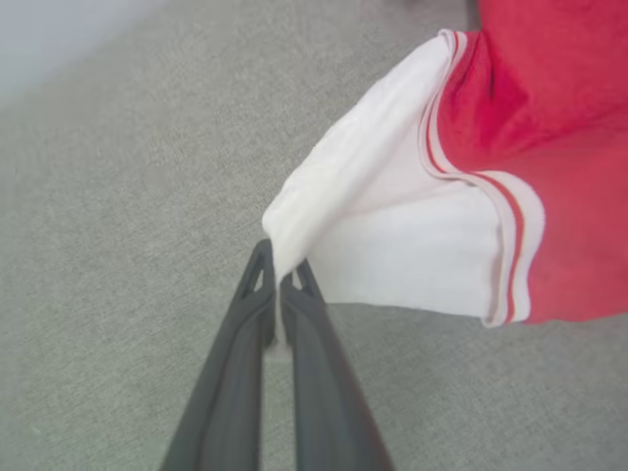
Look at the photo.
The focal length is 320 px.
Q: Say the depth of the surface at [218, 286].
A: 17.7 cm
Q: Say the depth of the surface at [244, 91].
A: 20.8 cm
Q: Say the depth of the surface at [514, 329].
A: 15.9 cm
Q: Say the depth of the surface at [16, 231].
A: 20.7 cm
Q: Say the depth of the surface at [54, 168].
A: 21.7 cm
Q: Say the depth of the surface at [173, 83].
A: 22.1 cm
